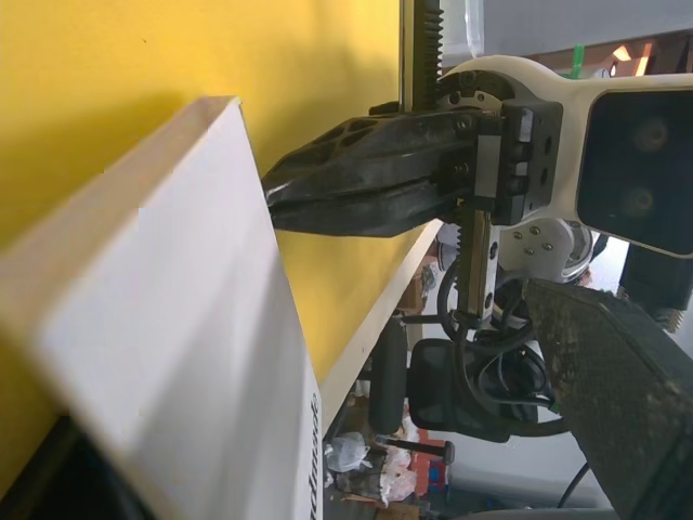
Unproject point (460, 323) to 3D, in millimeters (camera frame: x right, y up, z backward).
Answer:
(43, -22, -163)

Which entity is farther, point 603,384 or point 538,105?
point 538,105

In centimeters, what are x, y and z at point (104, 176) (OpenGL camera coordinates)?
(-3.6, 1.3, -6.3)

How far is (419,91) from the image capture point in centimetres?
14.7

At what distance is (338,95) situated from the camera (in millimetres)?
165

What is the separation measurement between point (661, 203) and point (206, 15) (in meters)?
0.122

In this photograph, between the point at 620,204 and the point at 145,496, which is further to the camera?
the point at 620,204

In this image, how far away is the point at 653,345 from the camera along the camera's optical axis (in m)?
0.066

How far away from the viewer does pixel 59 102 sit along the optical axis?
0.205 ft

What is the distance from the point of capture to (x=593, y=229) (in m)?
0.135

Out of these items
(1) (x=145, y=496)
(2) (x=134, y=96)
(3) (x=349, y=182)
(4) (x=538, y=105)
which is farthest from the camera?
(4) (x=538, y=105)

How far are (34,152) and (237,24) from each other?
62 mm

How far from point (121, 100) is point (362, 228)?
0.058m

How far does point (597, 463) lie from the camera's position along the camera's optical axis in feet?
0.242

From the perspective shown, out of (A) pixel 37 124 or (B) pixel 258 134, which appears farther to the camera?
(B) pixel 258 134

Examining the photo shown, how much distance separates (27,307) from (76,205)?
0.020 meters

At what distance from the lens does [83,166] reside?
0.068 metres

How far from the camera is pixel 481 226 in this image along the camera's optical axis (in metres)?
0.143

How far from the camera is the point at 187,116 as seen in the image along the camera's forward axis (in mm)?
78

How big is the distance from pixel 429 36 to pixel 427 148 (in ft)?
0.171

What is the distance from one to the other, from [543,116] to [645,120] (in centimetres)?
2.6

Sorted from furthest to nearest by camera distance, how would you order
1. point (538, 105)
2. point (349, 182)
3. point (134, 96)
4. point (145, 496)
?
point (538, 105) > point (349, 182) > point (134, 96) > point (145, 496)

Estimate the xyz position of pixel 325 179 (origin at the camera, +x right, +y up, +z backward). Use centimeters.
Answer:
(-0.5, 1.9, -9.5)
